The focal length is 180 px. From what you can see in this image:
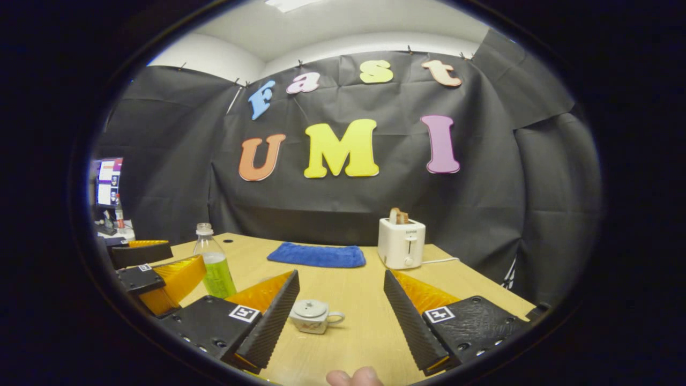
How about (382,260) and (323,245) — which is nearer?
(382,260)

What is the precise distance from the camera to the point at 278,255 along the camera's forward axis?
0.57 meters

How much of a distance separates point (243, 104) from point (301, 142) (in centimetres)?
78.8

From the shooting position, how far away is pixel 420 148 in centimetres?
65.7

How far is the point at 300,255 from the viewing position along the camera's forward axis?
579 millimetres

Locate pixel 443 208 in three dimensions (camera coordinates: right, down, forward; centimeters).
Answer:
(43.0, 5.6, 65.4)

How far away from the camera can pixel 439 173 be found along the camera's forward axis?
25.15 inches

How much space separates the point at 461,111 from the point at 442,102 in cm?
10.9

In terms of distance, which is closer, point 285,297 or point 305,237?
point 285,297

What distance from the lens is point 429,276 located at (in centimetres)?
41.2

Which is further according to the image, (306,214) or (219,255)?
(306,214)

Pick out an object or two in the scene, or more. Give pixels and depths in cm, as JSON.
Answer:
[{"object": "cloth", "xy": [317, 255], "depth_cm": 58.9}, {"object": "small white teapot", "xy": [311, 316], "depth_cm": 19.0}, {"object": "bottle", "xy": [214, 265], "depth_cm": 19.1}]

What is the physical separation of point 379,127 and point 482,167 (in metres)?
0.53

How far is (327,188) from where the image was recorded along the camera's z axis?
78.1 cm

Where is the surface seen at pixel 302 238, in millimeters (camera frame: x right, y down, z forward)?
(-210, 227, 799)

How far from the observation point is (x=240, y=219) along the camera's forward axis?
34.82 inches

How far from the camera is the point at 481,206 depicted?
581mm

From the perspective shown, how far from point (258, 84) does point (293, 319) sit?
1.65 meters
